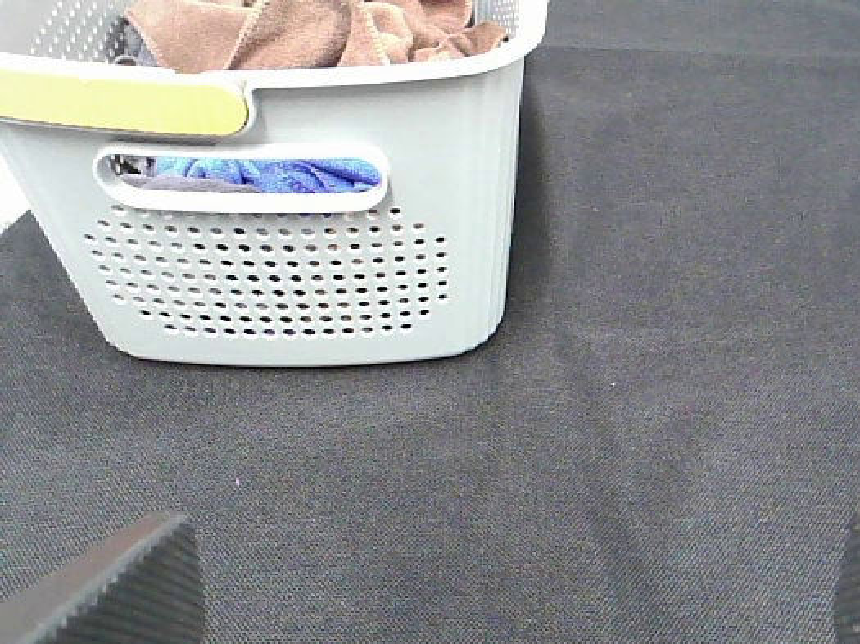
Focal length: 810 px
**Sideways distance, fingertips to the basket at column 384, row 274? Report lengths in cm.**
Close to 6.2 cm left.

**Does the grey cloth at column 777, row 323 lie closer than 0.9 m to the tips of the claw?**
yep

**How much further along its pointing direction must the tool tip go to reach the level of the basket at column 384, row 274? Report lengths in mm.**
Approx. 278 mm.

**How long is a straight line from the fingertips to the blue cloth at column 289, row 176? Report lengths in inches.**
Close to 11.7 in.

